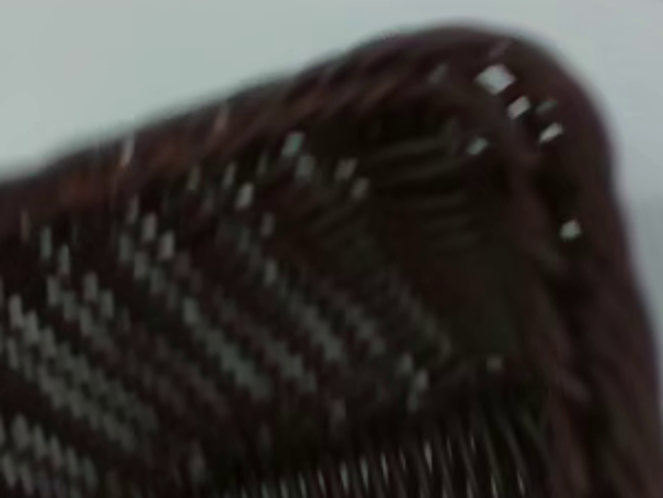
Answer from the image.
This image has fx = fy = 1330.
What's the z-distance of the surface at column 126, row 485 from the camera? It's about 42.9 cm away.
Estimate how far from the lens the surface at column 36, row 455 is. Depth: 40.9 cm.
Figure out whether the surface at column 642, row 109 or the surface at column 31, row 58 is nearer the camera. The surface at column 642, row 109 is nearer the lens.
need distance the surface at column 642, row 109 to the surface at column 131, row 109 17.8 cm
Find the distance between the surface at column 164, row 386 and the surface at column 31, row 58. I'd say 16.5 cm.
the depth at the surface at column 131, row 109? 48.1 cm, roughly.
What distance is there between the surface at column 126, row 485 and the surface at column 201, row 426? It comes to 3.2 cm.
